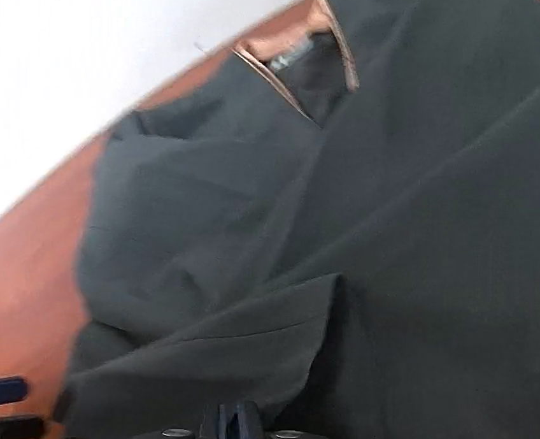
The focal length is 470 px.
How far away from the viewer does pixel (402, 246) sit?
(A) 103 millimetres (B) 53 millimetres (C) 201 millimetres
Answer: C
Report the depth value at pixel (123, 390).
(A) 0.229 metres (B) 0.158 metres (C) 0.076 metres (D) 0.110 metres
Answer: A
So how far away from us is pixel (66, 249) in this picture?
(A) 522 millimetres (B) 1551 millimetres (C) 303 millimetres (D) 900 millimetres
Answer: A
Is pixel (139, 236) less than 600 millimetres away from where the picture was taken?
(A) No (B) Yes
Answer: B
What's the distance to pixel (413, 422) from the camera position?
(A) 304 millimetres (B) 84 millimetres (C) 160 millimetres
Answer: C
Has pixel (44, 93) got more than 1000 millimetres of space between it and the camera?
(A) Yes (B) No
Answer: B
